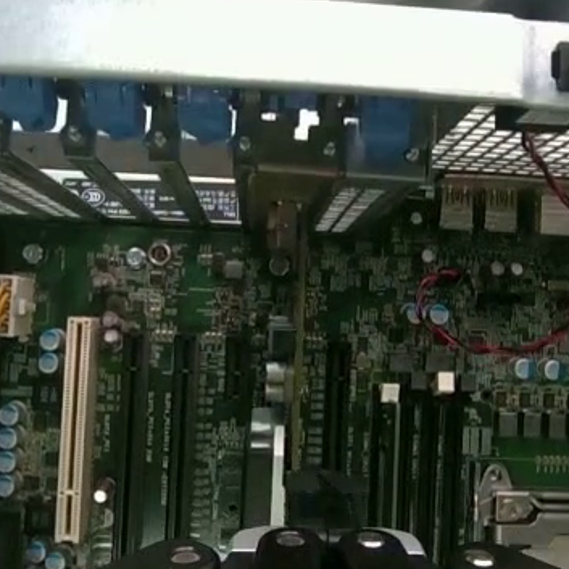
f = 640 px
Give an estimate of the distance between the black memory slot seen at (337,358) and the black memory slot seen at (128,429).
That's roughly 8.9 cm.
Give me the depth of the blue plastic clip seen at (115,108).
The depth is 13.7 cm.
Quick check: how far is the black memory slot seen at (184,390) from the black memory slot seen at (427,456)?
It's about 10.3 cm.
